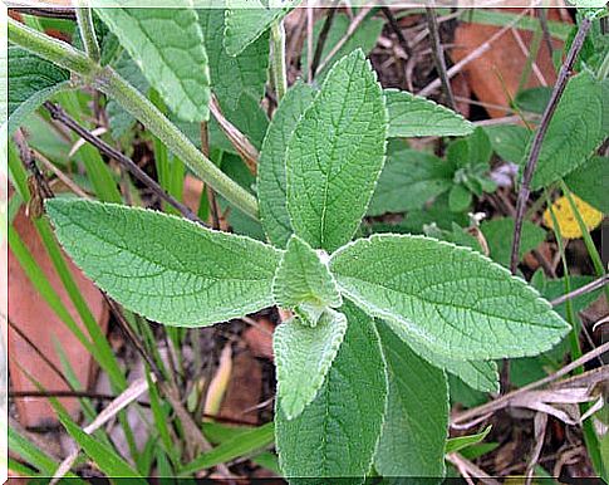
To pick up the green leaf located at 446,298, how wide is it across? around 1.2 inches
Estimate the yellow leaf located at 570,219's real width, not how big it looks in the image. around 0.8 inches
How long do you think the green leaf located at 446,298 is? around 2.8 inches
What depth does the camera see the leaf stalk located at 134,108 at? around 17.1 inches
